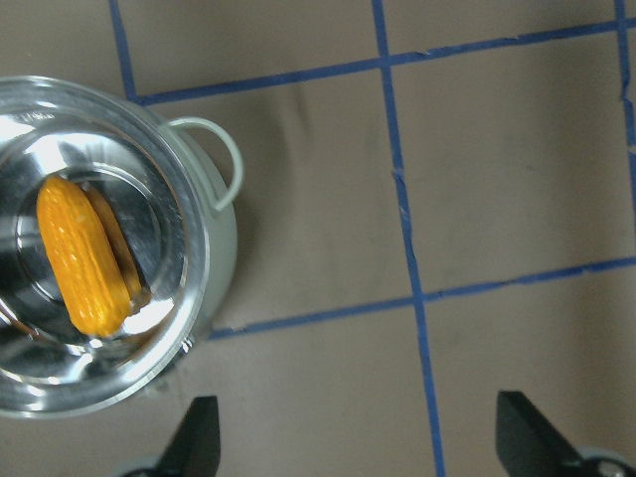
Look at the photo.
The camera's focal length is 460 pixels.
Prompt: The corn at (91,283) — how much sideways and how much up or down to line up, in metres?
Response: Adjust 0.194 meters to the left and 0.004 meters up.

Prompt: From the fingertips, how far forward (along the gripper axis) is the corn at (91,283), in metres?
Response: Still 0.207 meters.

